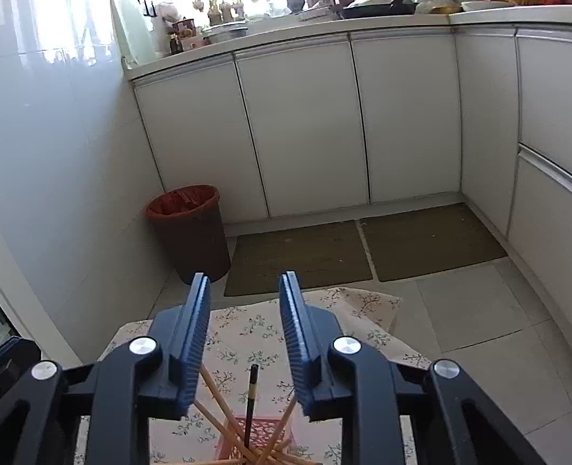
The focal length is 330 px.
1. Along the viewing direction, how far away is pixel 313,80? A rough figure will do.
~104 centimetres.
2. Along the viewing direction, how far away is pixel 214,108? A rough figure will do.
~109 centimetres.
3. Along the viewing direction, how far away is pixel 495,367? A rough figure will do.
~65 centimetres.
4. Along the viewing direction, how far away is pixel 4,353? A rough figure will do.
~12 centimetres.
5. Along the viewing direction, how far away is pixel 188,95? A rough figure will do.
~107 centimetres.
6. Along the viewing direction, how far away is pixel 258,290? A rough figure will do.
~110 centimetres.
